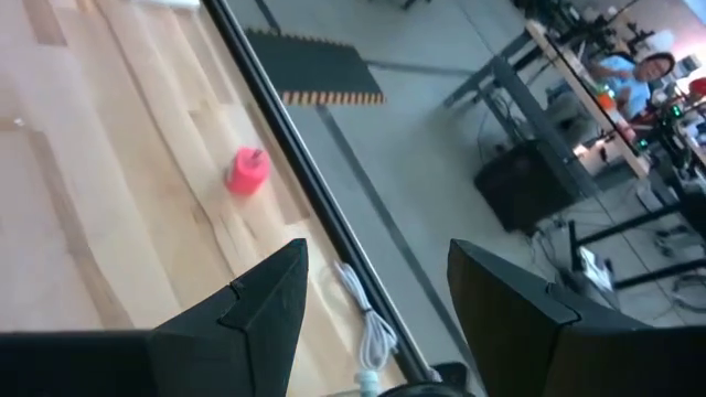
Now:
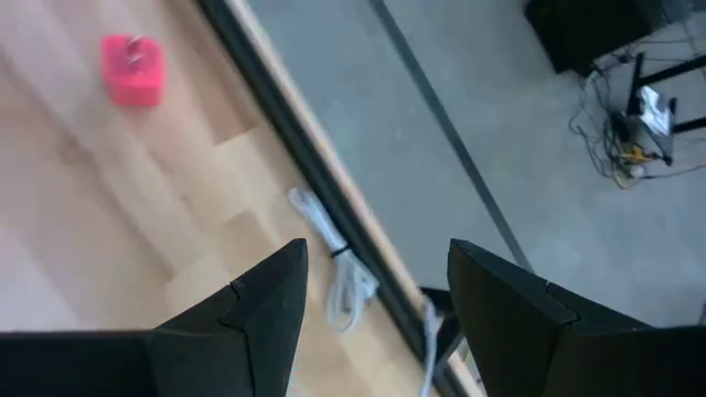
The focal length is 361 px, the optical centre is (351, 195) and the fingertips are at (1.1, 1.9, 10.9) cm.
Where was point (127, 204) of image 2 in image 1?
[228, 254]
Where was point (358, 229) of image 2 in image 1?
[381, 296]
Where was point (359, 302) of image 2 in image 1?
[384, 350]
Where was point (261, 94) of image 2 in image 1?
[313, 197]
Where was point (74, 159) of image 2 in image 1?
[200, 219]
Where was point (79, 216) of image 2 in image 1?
[198, 256]
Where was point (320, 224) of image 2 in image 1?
[354, 288]
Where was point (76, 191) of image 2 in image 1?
[199, 240]
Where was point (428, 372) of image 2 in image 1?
out of view
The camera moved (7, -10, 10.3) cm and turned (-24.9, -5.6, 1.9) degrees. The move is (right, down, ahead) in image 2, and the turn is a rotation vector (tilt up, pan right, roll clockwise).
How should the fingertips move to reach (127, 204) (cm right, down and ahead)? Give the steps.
Same point in image 1: (228, 254)
Lens distortion: small
Without the rotation = (228, 254) rotated by (24.9, 5.6, -1.9) degrees = (264, 98)
Disparity in x = 264 - 127 = 137 px
Pixels from centre = 264 - 351 = -87 px
Depth = (focal length * move right - pixels from centre * move ahead) / disparity = (361 * 7 - (-87) * 10.3) / 137 = (2527 - (-896.1)) / 137 = 3423.1 / 137 = 25.0 cm
Right of the camera ≈ -15.7 cm
Down from the camera ≈ 0.6 cm
From the fingertips = (right, down, depth) - fingertips = (-15.7, 0.6, 25.0) - (1.1, 1.9, 10.9) = (-16.8, -1.3, 14.1) cm
Between the fingers? no
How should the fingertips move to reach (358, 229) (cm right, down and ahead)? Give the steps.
Same point in image 1: (381, 296)
Lens distortion: small
Without the rotation = (381, 296) rotated by (24.9, 5.6, -1.9) degrees = (417, 135)
Disparity in y = 135 - 229 = -94 px
Pixels from centre = 135 - 195 = -60 px
Depth = (focal length * move down - pixels from centre * move ahead) / disparity = (361 * (-10) - (-60) * 10.3) / (-94) = (-3610 - (-618)) / (-94) = -2992 / (-94) = 31.8 cm
Right of the camera = (x - centre x) * depth / focal length = (358 - 351) * 31.8 / 361 = 0.6 cm
Down from the camera = (y - centre y) * depth / focal length = (229 - 195) * 31.8 / 361 = 3.0 cm
From the fingertips = (right, down, depth) - fingertips = (0.6, 3.0, 31.8) - (1.1, 1.9, 10.9) = (-0.5, 1.1, 20.9) cm
Between the fingers? no
